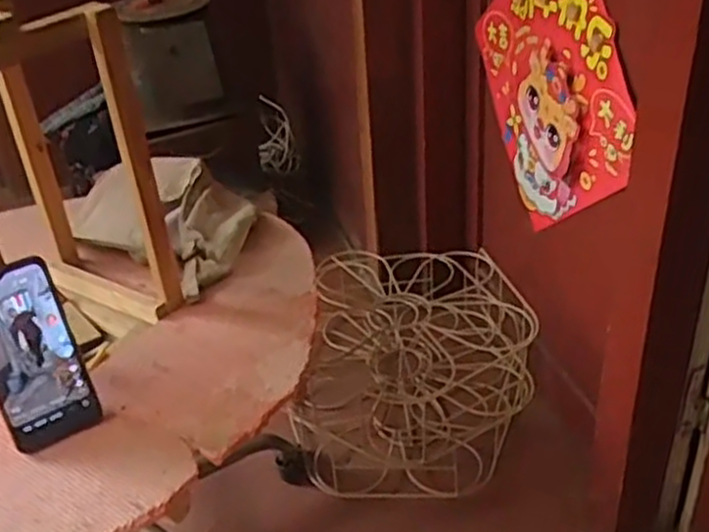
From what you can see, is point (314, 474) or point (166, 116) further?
point (166, 116)

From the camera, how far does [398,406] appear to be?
1.141 meters

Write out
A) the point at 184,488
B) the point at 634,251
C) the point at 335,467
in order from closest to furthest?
the point at 184,488 < the point at 634,251 < the point at 335,467

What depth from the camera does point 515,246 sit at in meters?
1.168

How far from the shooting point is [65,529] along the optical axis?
61.1cm

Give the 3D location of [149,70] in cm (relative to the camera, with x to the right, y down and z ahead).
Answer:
(-35.7, -34.1, 132.1)

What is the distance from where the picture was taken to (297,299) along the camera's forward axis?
0.818 meters

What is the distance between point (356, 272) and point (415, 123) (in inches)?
10.03

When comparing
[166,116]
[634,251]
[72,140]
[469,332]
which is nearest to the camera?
[634,251]

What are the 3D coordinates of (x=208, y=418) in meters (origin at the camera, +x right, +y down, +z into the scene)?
(-0.131, 0.136, 0.690)

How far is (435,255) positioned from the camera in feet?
4.302

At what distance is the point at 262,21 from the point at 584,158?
1.076 meters

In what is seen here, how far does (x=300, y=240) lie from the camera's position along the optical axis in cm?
90.5

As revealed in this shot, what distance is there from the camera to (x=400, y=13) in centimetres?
107.8

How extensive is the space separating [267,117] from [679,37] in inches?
51.29

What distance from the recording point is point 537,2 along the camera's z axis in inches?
36.32

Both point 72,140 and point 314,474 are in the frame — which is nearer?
point 314,474

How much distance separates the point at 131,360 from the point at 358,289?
529 mm

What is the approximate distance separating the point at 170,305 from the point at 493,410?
45.7 cm

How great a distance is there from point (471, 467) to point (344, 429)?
0.196 meters

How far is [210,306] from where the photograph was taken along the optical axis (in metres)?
0.805

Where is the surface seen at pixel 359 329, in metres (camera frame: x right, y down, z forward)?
(0.008, 0.096, 1.176)
